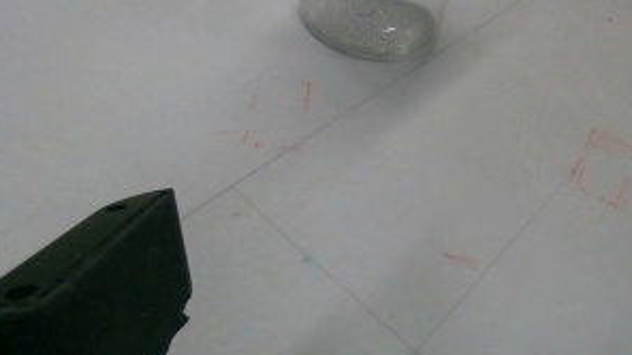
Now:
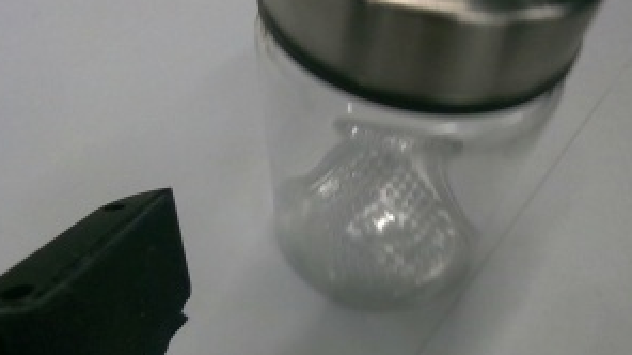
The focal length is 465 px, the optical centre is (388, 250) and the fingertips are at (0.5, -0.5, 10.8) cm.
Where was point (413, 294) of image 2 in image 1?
[394, 51]
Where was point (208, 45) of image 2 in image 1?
out of view
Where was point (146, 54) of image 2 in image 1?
out of view
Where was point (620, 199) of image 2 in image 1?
[556, 34]
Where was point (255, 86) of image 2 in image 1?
out of view
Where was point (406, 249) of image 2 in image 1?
[393, 25]
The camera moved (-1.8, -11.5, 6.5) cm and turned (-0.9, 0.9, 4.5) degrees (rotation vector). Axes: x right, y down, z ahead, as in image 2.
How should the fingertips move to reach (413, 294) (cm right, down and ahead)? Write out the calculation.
Same point in image 1: (394, 51)
Lens distortion: small
Corrected for the turn = (394, 51) rotated by (0.9, -0.9, -4.5) degrees = (371, 43)
Shift in y = 43 - 294 = -251 px
Pixels from centre = 43 - 250 = -207 px
Depth = (focal length * move down - pixels from centre * move ahead) / shift = (465 * (-11.5) - (-207) * 6.5) / (-251) = (-5347.5 - (-1345.5)) / (-251) = -4002 / (-251) = 15.9 cm
Right of the camera = (x - centre x) * depth / focal length = (413 - 388) * 15.9 / 465 = 0.9 cm
Down from the camera = (y - centre y) * depth / focal length = (294 - 250) * 15.9 / 465 = 1.5 cm
From the fingertips = (right, down, depth) - fingertips = (0.9, 1.5, 15.9) - (0.5, -0.5, 10.8) = (0.4, 2.0, 5.1) cm
Between the fingers? no
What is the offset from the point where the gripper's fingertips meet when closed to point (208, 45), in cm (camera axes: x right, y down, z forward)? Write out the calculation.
Same point in image 1: out of view, so can't triangulate
Depth by eye ≈ 21.7 cm
Right of the camera = (x - centre x) * depth / focal length = (208 - 388) * 21.7 / 465 = -8.4 cm
Down from the camera = (y - centre y) * depth / focal length = (45 - 250) * 21.7 / 465 = -9.6 cm
From the fingertips = (right, down, depth) - fingertips = (-8.4, -9.6, 21.7) - (0.5, -0.5, 10.8) = (-8.9, -9.1, 10.9) cm
Between the fingers? no
